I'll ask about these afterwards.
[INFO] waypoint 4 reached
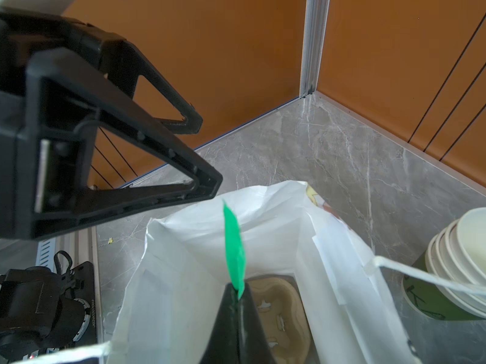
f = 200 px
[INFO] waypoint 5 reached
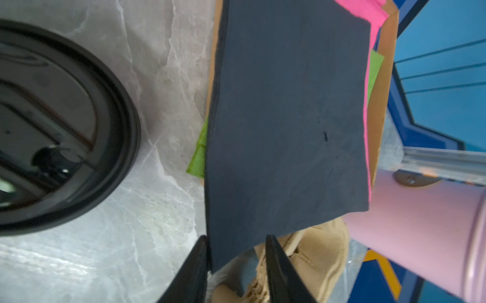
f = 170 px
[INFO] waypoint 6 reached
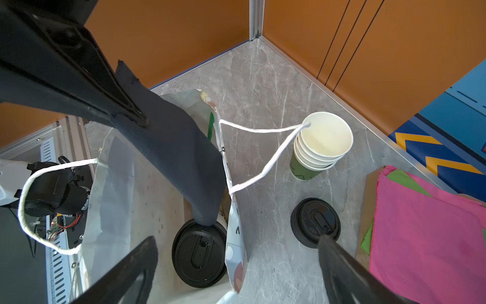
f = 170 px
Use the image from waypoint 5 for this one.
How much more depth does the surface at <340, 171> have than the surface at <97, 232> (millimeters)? 43
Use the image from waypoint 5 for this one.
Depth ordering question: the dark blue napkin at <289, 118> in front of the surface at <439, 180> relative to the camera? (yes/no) yes
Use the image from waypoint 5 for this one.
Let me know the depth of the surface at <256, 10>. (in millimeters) 99
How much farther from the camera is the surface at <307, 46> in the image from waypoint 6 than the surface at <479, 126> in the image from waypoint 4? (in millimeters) 189
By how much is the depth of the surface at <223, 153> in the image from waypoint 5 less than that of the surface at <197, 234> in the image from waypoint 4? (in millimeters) 77
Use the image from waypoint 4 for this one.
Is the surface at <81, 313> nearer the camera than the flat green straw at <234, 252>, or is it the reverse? flat green straw at <234, 252>
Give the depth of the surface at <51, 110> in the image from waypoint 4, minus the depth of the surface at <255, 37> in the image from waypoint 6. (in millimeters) -688
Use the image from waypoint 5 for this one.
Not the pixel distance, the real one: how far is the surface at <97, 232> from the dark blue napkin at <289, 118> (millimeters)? 166
